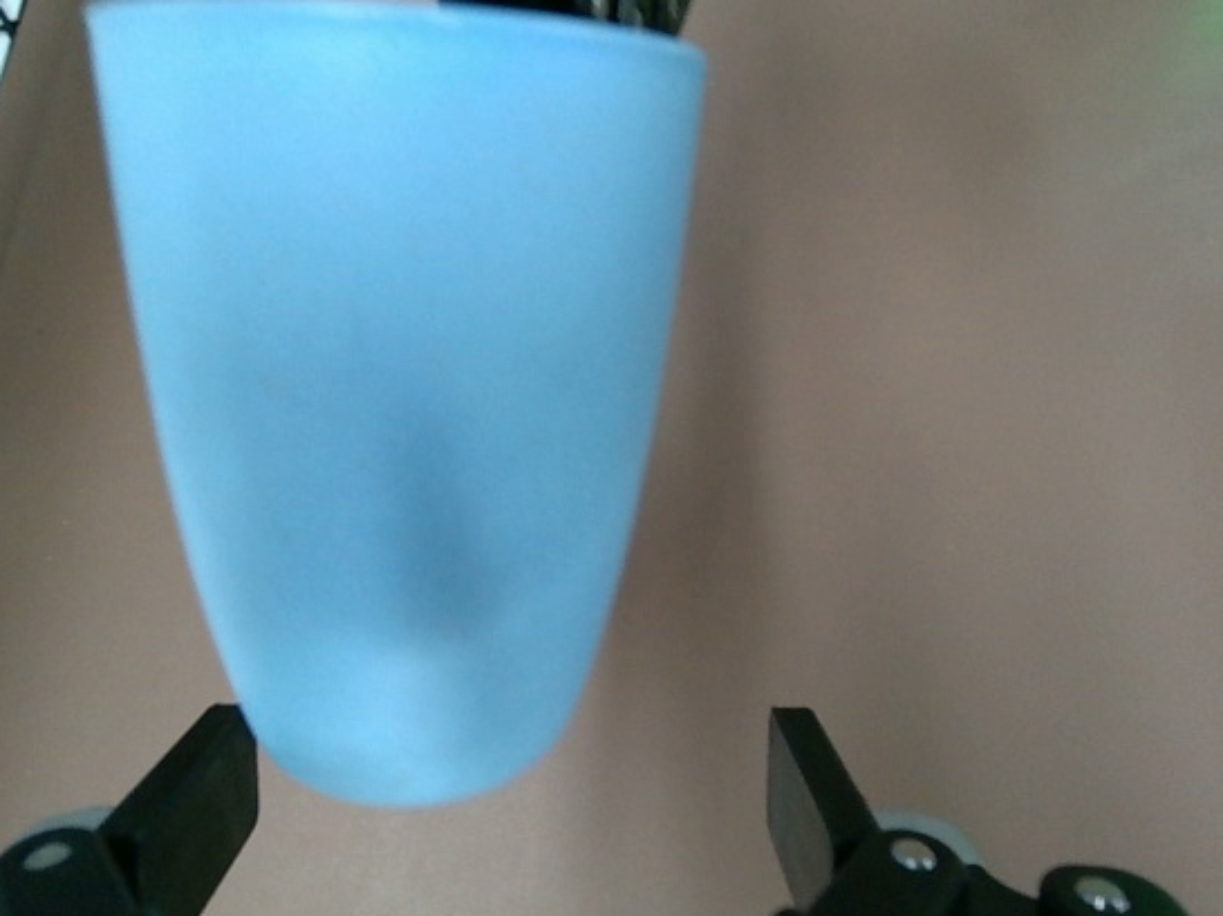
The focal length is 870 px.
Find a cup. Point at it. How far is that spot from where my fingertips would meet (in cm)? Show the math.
Where the fingertips would meet: pixel (517, 723), depth ~ 16.4 cm
Cup: pixel (402, 216), depth ~ 11.5 cm
Forward = object depth - fingertip depth = 11.5 - 16.4 = -4.9 cm
Right of the fingertips ~ -1.2 cm
Down from the fingertips ~ -8.6 cm
Total distance = sqrt(forward**2 + right**2 + down**2) = sqrt((-4.9)**2 + (-1.2)**2 + (-8.6)**2) = 10.0 cm
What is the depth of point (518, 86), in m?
0.113
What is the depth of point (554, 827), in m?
0.443
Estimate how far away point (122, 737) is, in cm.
45.8
